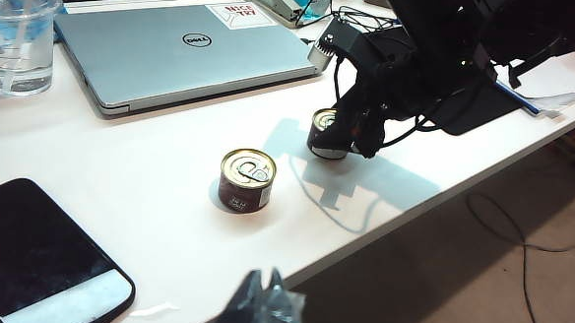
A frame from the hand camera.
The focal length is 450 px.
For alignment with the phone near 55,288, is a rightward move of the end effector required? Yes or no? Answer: no
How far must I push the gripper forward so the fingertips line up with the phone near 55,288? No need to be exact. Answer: Approx. 6 in.
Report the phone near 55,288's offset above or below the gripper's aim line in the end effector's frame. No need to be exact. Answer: Down by 8 in.
